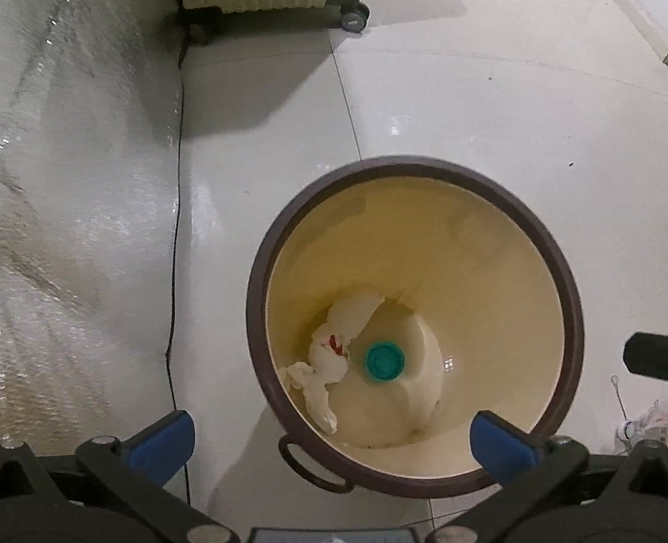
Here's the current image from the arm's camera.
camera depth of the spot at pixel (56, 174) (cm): 22.5
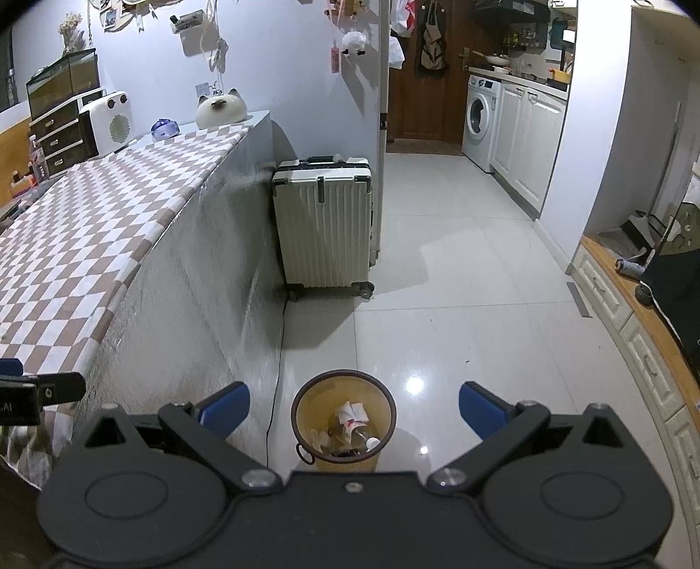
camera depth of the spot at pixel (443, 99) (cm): 272.5
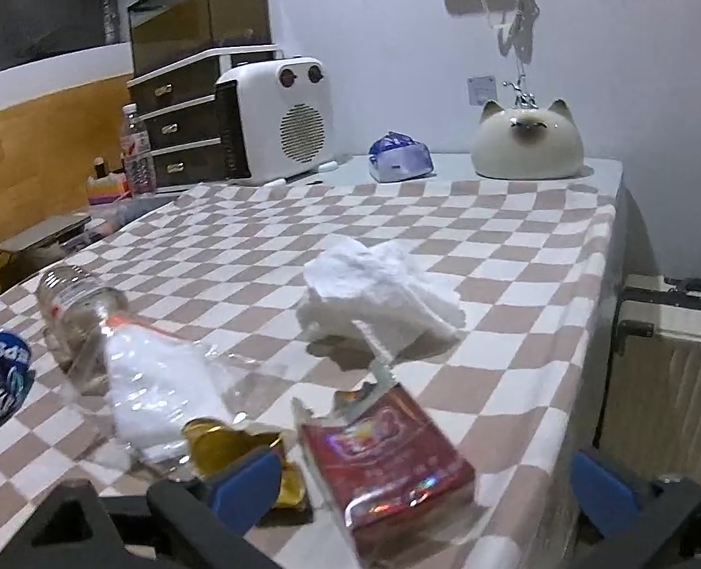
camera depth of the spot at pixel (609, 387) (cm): 72.8
